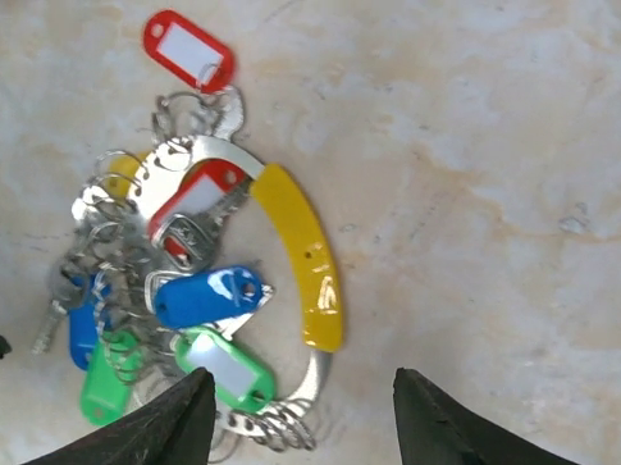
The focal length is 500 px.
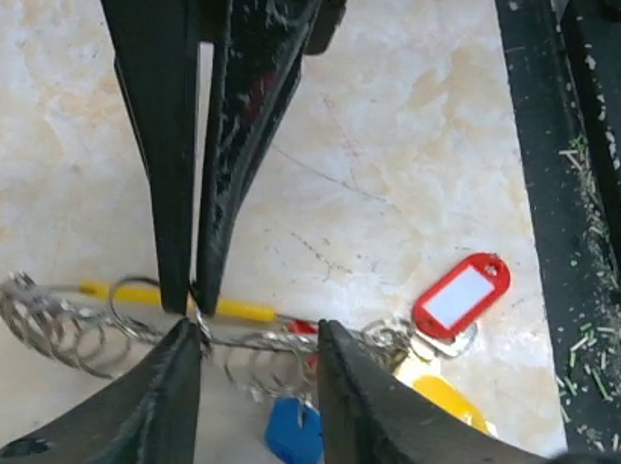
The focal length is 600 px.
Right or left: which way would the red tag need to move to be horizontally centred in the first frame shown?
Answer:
Right.
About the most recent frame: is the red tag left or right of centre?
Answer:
Right.
